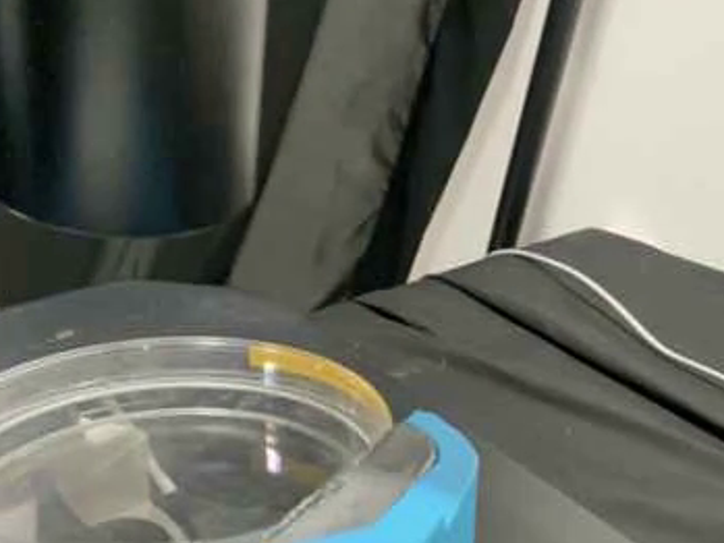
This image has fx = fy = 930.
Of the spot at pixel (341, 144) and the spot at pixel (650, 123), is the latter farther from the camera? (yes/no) No.
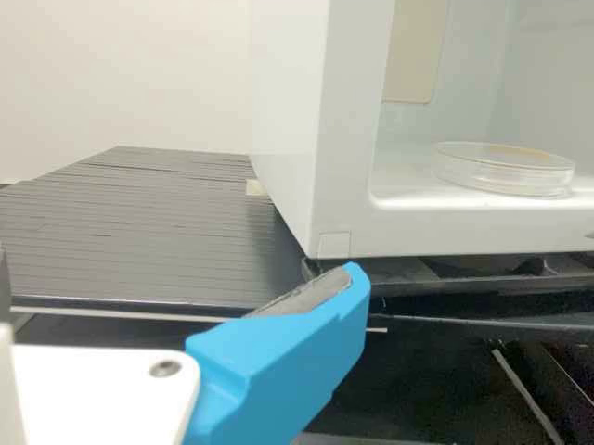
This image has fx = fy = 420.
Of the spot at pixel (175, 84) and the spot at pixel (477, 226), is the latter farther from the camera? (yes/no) No.
